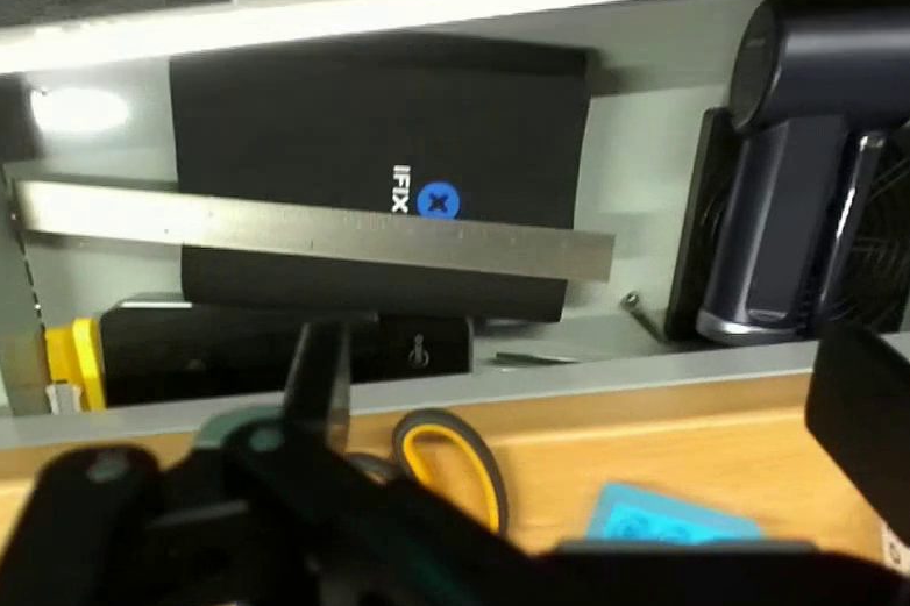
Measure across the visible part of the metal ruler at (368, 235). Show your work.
Physical size ≈ 30.3 cm
Endpoints: (18, 204), (610, 258)
Apparent size = √((610 − 18)² + (258 − 204)²) = 594 px
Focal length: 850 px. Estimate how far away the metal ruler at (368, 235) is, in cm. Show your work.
Depth = focal length × physical size ÷ apparent size = 850 × 30.3 ÷ 594 = 43.4 cm
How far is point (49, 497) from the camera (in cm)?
10.1
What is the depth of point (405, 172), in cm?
41.8
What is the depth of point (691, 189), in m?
0.453
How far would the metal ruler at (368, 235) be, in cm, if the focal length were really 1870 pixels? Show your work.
Depth = focal length × physical size ÷ apparent size = 1870 × 30.3 ÷ 594 = 95.4 cm
